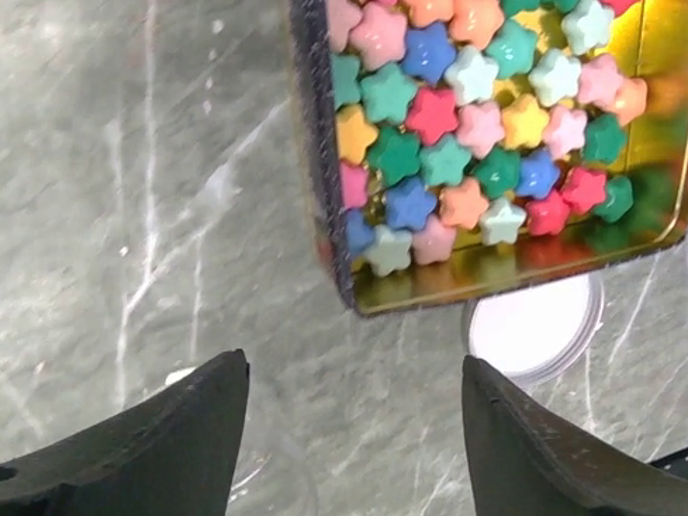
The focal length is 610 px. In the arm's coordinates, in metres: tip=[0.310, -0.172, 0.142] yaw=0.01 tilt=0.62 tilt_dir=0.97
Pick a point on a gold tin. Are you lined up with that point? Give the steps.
Gold tin: at (667, 47)
Going straight down, the gripper lands at: (250, 227)
Gap right in the image ≈ 0.183 m
Gap up in the image ≈ 0.074 m
Image right, in the arm's axes = (cos(yaw), sin(yaw)) = (cos(0.01), sin(0.01)) = (1.000, 0.010)
Image up, in the arm's axes = (-sin(yaw), cos(yaw)) = (-0.010, 1.000)
Move = gap right · image right + gap up · image up = 0.183 · (1.000, 0.010) + 0.074 · (-0.010, 1.000) = (0.182, 0.076) m
Target = tip + move = (0.310, -0.172) + (0.182, 0.076) = (0.492, -0.096) m
Distance to move = √(0.182² + 0.076²) = 0.197 m
Lined up (within 0.02 m)? 0.197 ≥ 0.02, so no
